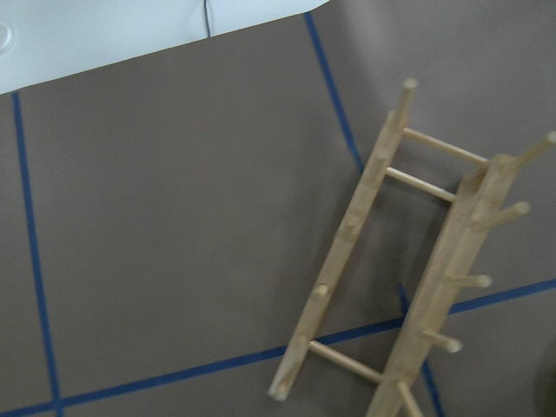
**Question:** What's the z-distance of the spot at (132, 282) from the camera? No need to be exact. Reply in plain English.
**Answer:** Estimated at 458 mm.

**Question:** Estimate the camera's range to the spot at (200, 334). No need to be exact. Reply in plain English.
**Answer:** Depth: 442 mm.

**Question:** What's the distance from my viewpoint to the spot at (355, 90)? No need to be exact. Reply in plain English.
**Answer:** 476 mm or so.

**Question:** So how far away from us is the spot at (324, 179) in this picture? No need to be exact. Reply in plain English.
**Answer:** It's roughly 462 mm from the lens.

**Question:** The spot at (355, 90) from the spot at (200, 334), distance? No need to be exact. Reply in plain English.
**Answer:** That's roughly 331 mm.

